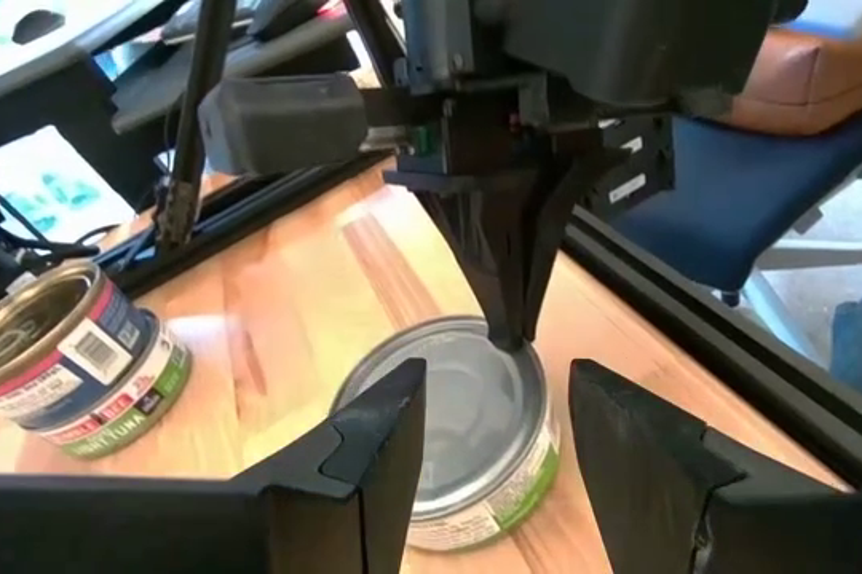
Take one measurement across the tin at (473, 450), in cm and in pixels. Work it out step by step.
Actual size: about 9.0 cm
Edge pixels: (405, 330), (515, 524)
Size in pixels = sqrt((515 - 405)^2 + (524 - 330)^2) = 223 px
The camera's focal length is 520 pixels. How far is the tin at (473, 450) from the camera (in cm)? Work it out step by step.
Distance = focal length * actual size / size in pixels = 520 * 9.0 / 223 = 21.0 cm
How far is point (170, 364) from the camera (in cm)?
29.3
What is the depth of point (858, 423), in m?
0.166
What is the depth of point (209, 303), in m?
0.360
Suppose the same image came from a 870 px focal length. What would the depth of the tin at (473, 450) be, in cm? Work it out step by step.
Distance = focal length * actual size / size in pixels = 870 * 9.0 / 223 = 35.1 cm
